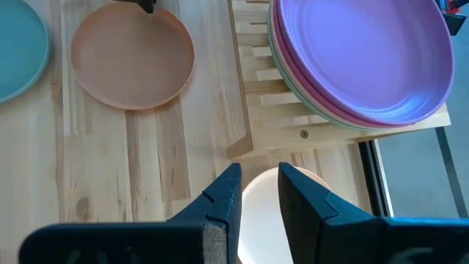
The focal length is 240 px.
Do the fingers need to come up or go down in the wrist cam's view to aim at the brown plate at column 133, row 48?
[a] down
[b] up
[b]
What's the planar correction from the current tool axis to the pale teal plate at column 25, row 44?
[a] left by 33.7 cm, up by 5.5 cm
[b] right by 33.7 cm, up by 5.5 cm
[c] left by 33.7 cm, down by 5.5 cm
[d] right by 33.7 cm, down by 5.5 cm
[a]
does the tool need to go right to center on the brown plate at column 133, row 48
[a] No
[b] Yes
[a]
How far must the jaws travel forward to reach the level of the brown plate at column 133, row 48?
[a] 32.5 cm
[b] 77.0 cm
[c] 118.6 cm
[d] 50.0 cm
[a]
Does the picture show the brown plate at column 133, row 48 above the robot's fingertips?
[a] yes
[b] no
[a]
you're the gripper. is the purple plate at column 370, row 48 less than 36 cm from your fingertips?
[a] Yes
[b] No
[a]
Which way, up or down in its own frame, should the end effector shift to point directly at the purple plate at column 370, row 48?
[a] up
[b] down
[a]
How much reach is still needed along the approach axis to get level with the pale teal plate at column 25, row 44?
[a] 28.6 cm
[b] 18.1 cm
[a]
